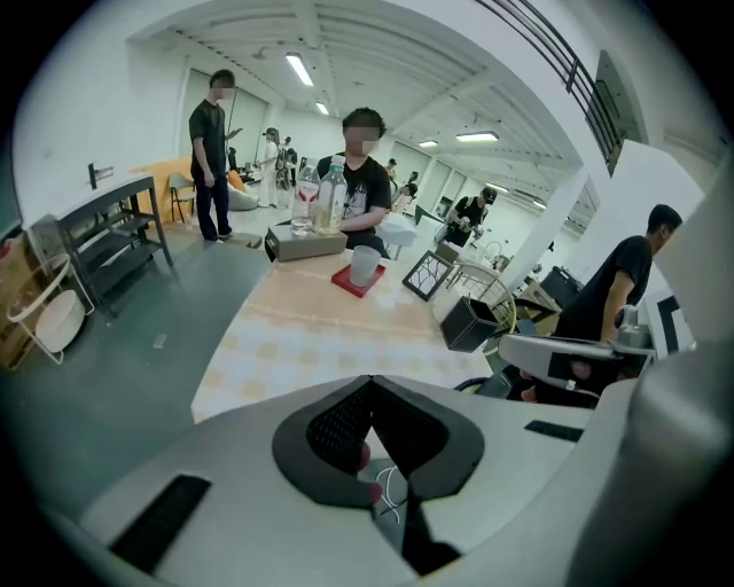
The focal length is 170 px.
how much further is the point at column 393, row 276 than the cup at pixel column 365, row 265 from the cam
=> 0.5ft
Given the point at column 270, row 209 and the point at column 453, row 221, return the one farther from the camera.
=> the point at column 270, row 209
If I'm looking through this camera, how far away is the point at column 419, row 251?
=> 11.9ft
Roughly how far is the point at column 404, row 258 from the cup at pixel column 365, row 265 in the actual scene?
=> 9.1ft
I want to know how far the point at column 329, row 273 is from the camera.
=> 1.6ft
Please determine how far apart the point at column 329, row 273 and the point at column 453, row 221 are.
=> 6.7ft
